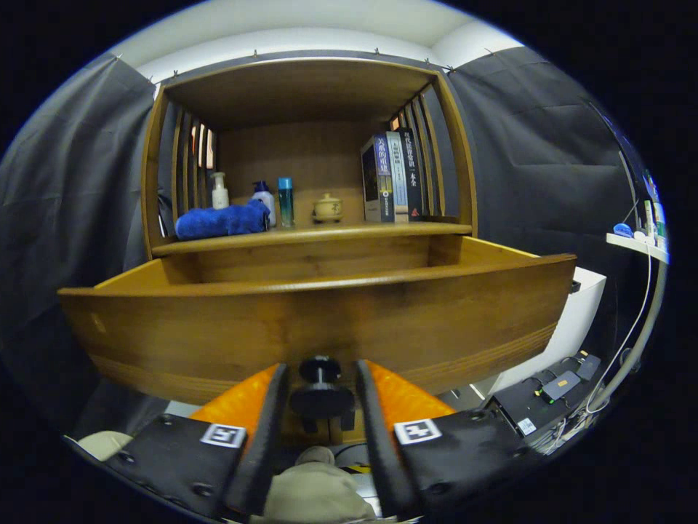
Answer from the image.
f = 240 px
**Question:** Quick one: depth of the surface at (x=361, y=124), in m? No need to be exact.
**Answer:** Maybe 0.62 meters.

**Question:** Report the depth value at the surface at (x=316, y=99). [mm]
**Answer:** 450 millimeters from the camera.

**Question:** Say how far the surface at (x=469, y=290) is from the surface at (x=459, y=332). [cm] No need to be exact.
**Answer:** Approximately 4 centimeters.

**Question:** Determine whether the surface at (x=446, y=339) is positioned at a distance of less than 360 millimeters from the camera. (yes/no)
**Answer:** yes

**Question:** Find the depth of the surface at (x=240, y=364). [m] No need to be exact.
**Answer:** Depth: 0.13 meters.

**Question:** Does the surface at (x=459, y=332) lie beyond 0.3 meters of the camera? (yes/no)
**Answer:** no

